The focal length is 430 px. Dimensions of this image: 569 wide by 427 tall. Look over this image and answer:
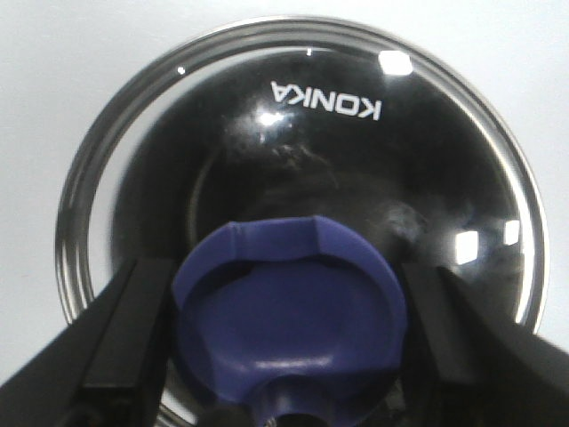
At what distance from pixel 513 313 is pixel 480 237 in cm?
4.0

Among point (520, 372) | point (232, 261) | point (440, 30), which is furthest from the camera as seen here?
point (440, 30)

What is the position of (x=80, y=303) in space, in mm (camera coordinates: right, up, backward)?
(-92, -49, -197)

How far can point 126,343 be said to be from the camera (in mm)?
81

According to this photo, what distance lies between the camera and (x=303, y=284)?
0.320 feet

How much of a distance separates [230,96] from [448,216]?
122 millimetres

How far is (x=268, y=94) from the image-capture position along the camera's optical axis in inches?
8.27

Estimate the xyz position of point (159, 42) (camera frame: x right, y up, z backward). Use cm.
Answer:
(-7.6, 9.1, -26.4)

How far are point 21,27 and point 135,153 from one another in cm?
14.0

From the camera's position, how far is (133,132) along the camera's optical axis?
20.0 cm

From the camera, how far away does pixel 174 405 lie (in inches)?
7.08

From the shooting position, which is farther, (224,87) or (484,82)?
(484,82)

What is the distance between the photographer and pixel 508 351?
0.07m

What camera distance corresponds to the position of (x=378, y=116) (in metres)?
0.21

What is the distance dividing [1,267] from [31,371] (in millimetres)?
255

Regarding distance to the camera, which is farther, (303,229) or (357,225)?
(357,225)

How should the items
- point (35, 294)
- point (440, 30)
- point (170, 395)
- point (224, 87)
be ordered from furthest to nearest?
point (35, 294), point (440, 30), point (224, 87), point (170, 395)

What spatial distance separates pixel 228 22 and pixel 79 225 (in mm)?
144

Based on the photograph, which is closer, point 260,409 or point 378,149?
point 260,409

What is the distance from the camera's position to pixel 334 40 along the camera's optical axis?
203 mm

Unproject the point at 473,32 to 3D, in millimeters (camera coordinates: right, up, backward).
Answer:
(107, 91, -249)

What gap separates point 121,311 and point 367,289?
52 mm

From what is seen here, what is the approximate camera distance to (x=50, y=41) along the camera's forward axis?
268 mm
